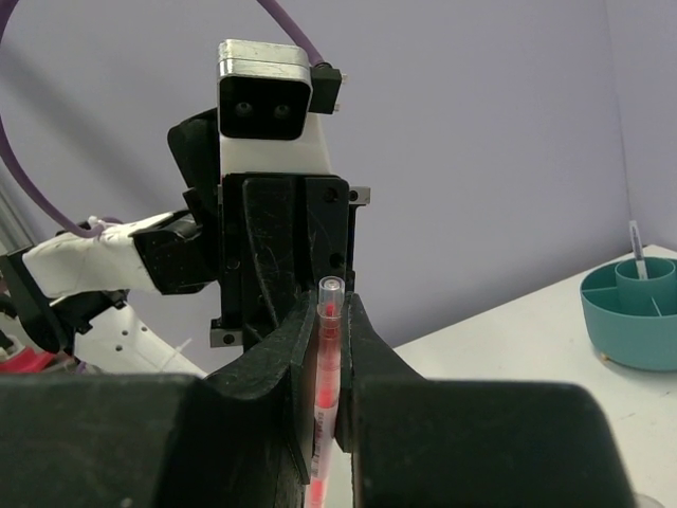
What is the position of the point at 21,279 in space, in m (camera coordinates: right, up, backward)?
(-0.317, -0.028, -0.399)

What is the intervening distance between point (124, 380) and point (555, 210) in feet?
2.848

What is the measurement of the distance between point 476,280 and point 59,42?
774mm

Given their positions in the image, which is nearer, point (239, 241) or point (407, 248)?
point (239, 241)

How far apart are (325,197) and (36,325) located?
1.258 feet

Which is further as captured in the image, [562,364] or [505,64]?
[505,64]

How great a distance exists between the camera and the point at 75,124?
608 millimetres

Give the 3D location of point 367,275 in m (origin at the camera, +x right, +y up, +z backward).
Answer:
(0.037, -0.045, -0.763)

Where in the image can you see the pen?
(328, 360)

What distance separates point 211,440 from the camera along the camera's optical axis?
3.8cm

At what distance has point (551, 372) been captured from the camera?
1.761 feet

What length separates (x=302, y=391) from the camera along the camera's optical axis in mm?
69

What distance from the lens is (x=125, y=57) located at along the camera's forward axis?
0.591 meters

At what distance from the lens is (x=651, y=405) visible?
44.8cm

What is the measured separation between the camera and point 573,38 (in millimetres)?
696

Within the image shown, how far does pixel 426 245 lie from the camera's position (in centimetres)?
76.5

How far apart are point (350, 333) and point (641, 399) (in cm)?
50.4

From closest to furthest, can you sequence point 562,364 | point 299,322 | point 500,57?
point 299,322, point 562,364, point 500,57
